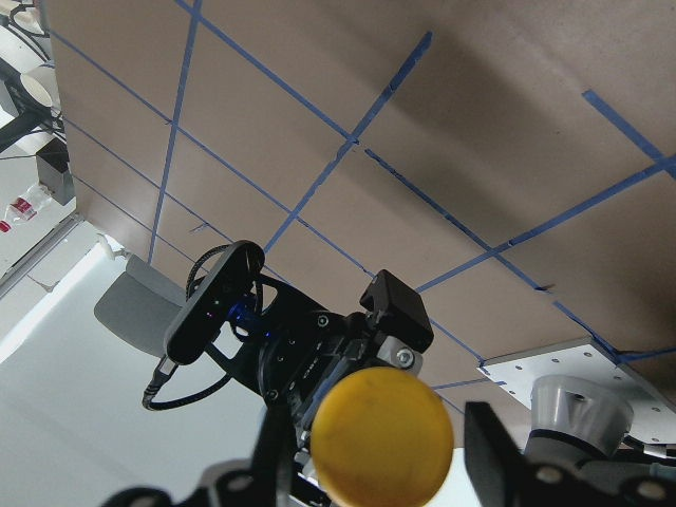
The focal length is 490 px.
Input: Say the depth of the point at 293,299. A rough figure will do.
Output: 0.34 metres
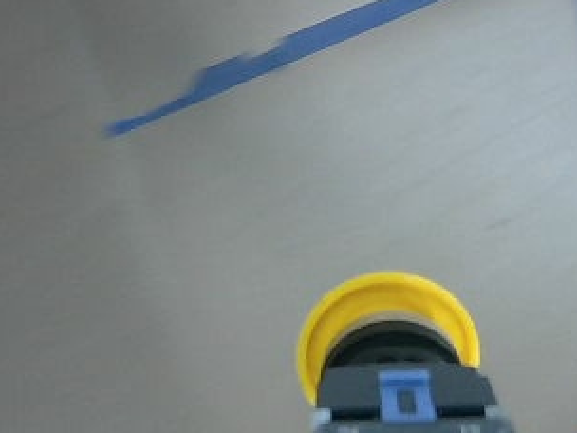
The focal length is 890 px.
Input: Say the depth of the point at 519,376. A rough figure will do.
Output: 0.40 metres
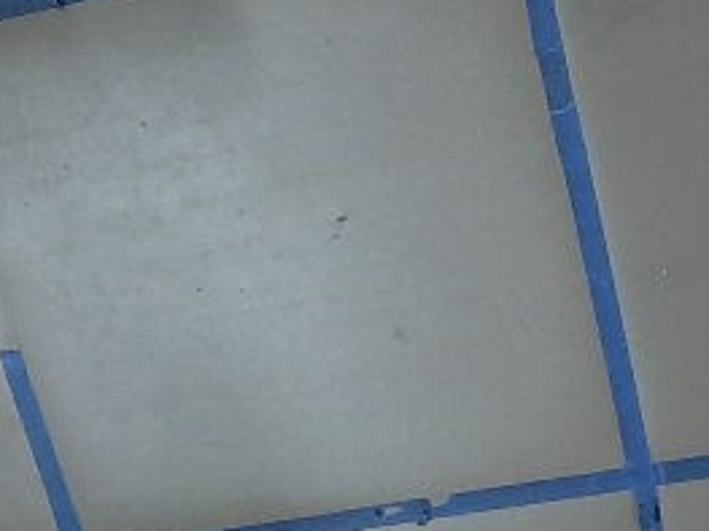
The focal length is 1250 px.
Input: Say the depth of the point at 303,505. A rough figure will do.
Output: 0.54 metres
